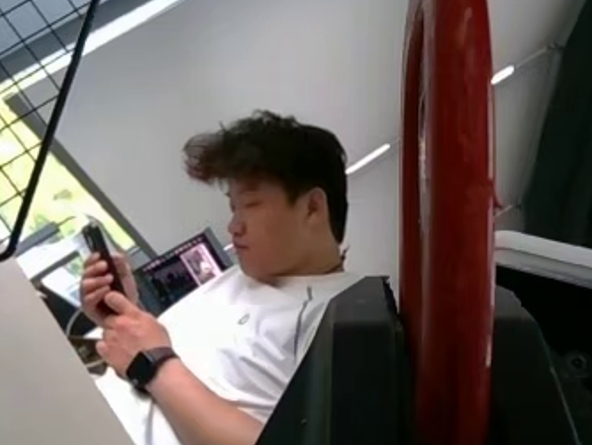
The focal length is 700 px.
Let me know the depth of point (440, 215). ~6.2 cm.
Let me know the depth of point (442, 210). ~6.2 cm.
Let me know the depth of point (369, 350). ~7.2 cm.
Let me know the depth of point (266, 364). ~97.3 cm.
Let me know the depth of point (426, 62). ~6.7 cm.
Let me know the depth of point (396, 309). ~7.9 cm.
